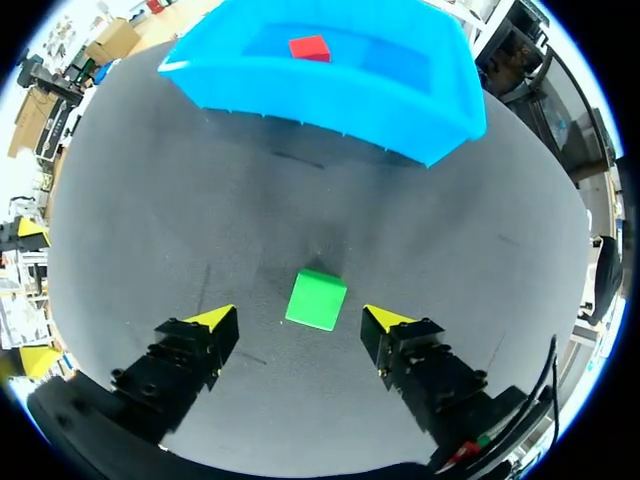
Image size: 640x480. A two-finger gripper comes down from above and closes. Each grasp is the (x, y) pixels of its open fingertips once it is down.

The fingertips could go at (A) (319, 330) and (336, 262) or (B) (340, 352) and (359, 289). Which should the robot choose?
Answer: A

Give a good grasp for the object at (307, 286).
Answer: [[280, 283], [354, 305]]

